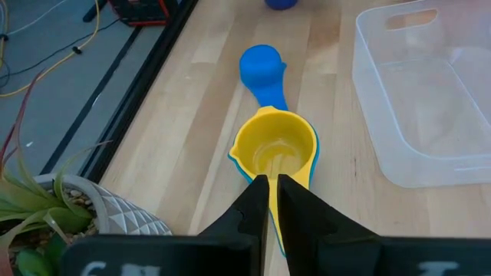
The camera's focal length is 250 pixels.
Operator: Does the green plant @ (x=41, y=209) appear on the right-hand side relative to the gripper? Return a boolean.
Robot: False
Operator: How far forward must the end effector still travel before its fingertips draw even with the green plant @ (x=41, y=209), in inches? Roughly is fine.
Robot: 1 inch.
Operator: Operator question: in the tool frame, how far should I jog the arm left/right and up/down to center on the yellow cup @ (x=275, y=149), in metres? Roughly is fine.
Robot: Right 0.02 metres, then down 0.05 metres.
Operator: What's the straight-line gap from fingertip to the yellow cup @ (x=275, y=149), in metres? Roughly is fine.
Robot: 0.17 metres.
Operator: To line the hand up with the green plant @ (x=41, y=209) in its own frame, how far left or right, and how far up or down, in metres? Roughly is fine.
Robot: Left 0.13 metres, then down 0.03 metres.
